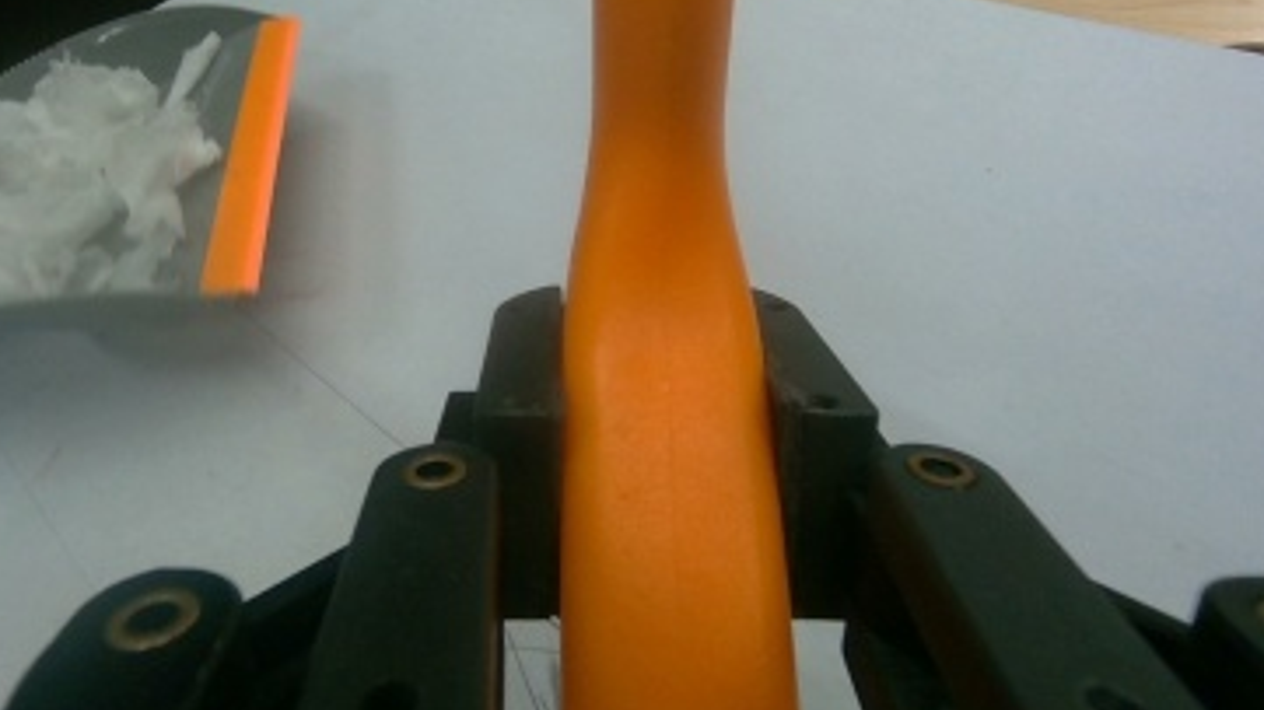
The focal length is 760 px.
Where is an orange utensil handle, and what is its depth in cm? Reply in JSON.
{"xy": [674, 603], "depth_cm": 6.8}
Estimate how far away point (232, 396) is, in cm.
26.7
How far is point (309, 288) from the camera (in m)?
0.29
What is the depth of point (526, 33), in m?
0.38
